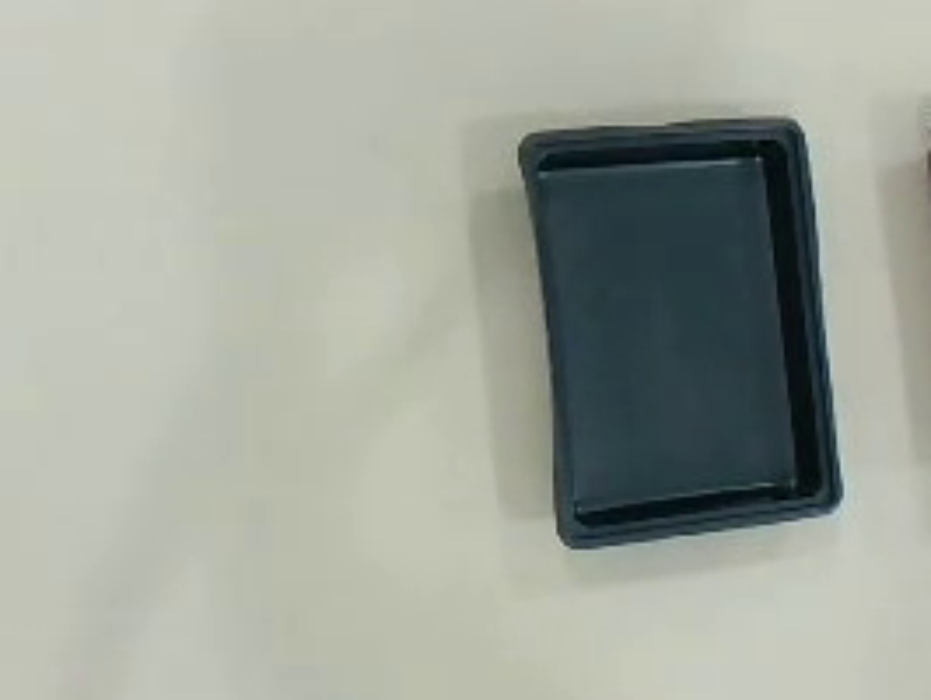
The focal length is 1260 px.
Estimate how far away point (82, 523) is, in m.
0.568
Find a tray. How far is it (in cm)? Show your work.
Position in the image: (673, 229)
Edge pixels: (661, 126), (701, 530)
Size in the image = √((701 - 661)² + (530 - 126)²) = 406 px
True size ≈ 18.9 cm
Depth = focal length · true size / size in the image = 1260 · 18.9 / 406 = 58.7 cm
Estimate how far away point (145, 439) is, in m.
0.570
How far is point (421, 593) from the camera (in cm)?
59.3
